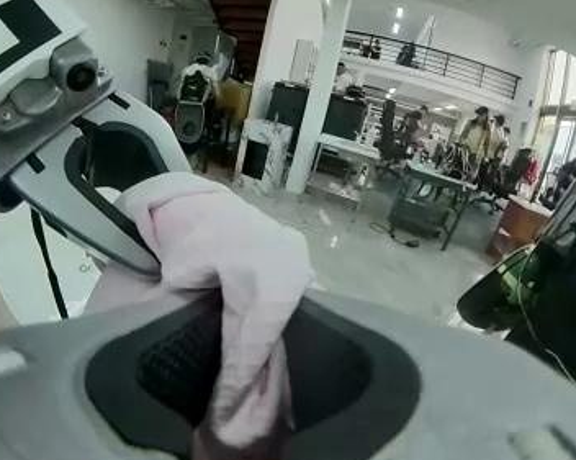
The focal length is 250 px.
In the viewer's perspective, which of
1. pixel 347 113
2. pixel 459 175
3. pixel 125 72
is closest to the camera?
pixel 459 175

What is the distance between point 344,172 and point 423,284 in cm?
171.1

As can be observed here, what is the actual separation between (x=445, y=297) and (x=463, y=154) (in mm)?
1432

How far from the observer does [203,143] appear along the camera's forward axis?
2.744 meters

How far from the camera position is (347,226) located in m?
2.622

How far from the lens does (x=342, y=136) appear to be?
2.909m

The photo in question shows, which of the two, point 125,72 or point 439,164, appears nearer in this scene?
point 439,164

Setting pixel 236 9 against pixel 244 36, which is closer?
pixel 236 9

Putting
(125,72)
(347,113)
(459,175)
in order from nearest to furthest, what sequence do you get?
(459,175)
(347,113)
(125,72)

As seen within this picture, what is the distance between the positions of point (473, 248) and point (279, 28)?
3867mm

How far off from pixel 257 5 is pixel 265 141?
2.429m

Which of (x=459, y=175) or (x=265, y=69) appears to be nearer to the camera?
(x=459, y=175)

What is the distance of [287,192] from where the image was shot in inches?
119.54

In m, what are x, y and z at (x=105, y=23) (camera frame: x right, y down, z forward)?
(-2.946, -3.167, 2.402)

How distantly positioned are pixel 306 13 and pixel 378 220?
3.647m

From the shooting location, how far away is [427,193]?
292.0 centimetres

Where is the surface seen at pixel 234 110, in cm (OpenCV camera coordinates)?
(-70.3, -158.1, 297.2)

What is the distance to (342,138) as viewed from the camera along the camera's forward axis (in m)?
2.894

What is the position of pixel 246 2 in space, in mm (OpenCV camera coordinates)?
(-570, -3425, 2698)

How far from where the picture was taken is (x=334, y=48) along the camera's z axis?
226.7cm

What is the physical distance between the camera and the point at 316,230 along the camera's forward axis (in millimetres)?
2407

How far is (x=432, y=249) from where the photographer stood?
2593 mm

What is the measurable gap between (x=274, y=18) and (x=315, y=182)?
7.317ft
